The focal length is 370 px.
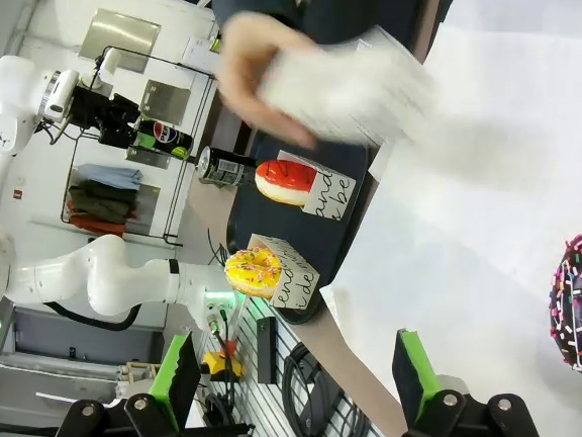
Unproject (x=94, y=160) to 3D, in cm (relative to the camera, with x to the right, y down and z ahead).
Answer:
(-206.7, -63.1, 345.0)

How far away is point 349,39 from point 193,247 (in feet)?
11.011

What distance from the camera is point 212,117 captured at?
0.951m

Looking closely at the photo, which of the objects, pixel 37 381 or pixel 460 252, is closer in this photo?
pixel 460 252

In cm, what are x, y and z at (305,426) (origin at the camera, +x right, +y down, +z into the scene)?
(2.9, 39.1, 61.4)

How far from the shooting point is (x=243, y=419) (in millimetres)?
826

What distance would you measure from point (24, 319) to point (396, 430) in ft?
14.852

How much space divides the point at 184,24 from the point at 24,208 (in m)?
2.620

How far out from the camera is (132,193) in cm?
373.5

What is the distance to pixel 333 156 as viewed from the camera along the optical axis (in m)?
0.468

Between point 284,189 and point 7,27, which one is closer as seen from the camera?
point 284,189

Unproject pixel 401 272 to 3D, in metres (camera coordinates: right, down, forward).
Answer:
(0.099, 0.048, 0.314)

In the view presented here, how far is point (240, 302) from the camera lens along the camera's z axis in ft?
3.027

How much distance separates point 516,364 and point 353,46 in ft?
1.444

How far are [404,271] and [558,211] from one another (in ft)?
0.475

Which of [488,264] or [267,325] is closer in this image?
[488,264]

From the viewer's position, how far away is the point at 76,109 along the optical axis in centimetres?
52.6

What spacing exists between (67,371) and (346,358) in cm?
418.8

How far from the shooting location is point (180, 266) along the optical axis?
0.945 m

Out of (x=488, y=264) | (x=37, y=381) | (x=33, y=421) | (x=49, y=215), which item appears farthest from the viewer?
(x=49, y=215)

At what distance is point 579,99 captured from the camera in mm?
200

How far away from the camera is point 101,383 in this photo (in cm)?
332.8

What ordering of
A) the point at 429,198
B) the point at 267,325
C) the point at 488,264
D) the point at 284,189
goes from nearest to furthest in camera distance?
the point at 488,264
the point at 429,198
the point at 284,189
the point at 267,325
